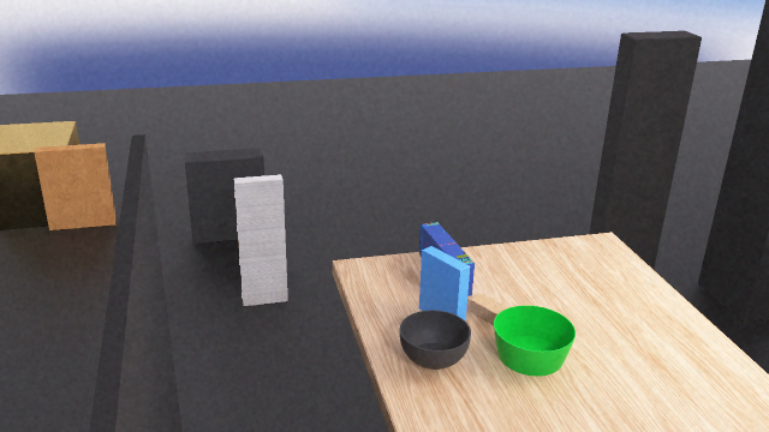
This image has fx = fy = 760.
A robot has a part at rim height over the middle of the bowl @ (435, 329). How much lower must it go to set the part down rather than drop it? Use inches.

Around 1.8 inches

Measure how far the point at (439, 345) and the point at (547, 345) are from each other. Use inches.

Around 6.5 inches

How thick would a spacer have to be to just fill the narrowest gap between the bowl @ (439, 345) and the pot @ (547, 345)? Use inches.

Around 1.4 inches

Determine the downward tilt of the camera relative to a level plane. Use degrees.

Around 26°

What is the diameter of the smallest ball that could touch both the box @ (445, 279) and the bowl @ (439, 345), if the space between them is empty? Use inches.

Around 1.0 inches

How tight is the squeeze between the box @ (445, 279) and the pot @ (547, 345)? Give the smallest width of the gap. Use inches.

Around 2.3 inches

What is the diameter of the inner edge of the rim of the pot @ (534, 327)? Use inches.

Around 4.5 inches

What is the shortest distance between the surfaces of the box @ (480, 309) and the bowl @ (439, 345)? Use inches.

Around 3.2 inches

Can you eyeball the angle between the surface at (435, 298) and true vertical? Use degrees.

Around 0°

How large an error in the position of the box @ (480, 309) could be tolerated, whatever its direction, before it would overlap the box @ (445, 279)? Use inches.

Around 1.4 inches

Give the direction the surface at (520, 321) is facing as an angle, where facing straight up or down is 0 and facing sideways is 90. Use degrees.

Around 77°

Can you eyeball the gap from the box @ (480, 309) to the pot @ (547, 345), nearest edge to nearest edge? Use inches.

Around 1.0 inches

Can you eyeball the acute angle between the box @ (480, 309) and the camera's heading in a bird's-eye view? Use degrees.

Around 43°

